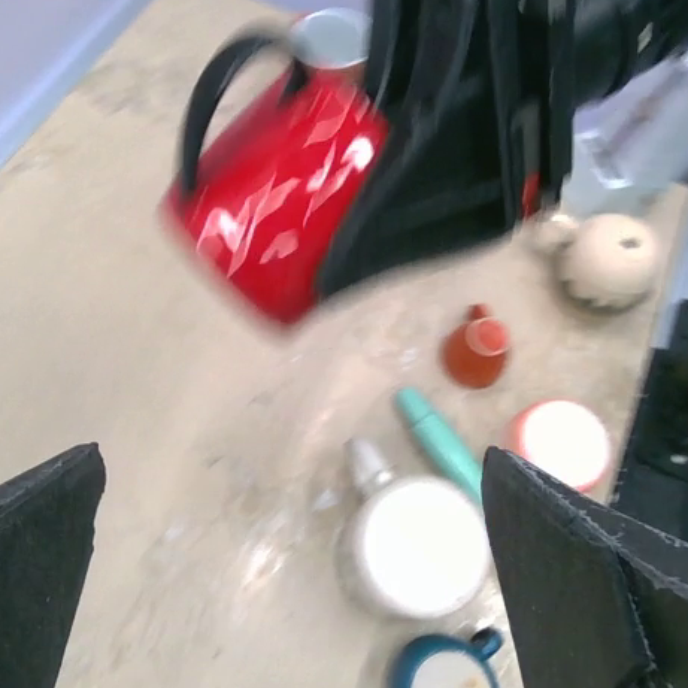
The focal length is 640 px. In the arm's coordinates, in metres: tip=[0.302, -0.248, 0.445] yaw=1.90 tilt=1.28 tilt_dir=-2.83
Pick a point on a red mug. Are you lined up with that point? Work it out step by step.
Red mug: at (261, 194)
Going straight down, the gripper lands at: (278, 599)
Gap right in the picture ≈ -0.012 m
Gap up in the picture ≈ 0.116 m
Picture right, in the arm's axes = (cos(yaw), sin(yaw)) = (cos(1.90), sin(1.90)) = (-0.323, 0.946)
Picture up, in the arm's axes = (-sin(yaw), cos(yaw)) = (-0.946, -0.323)
Move = gap right * picture right + gap up * picture up = -0.012 * (-0.323, 0.946) + 0.116 * (-0.946, -0.323) = (-0.106, -0.049) m
Goal = tip + move = (0.302, -0.248) + (-0.106, -0.049) = (0.196, -0.297) m
Length of the move = sqrt((-0.106)^2 + (-0.049)^2) = 0.117 m
Lined up (within 0.02 m)? 0.117 >= 0.02, so no
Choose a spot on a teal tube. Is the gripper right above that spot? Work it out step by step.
Teal tube: at (458, 466)
Going straight down, the gripper lands at: (278, 599)
Gap right in the picture ≈ 0.155 m
Gap up in the picture ≈ 0.109 m
Picture right, in the arm's axes = (cos(yaw), sin(yaw)) = (cos(1.90), sin(1.90)) = (-0.323, 0.946)
Picture up, in the arm's axes = (-sin(yaw), cos(yaw)) = (-0.946, -0.323)
Move = gap right * picture right + gap up * picture up = 0.155 * (-0.323, 0.946) + 0.109 * (-0.946, -0.323) = (-0.153, 0.111) m
Goal = tip + move = (0.302, -0.248) + (-0.153, 0.111) = (0.149, -0.137) m
Length of the move = sqrt((-0.153)^2 + 0.111^2) = 0.189 m
Lined up (within 0.02 m)? 0.189 >= 0.02, so no
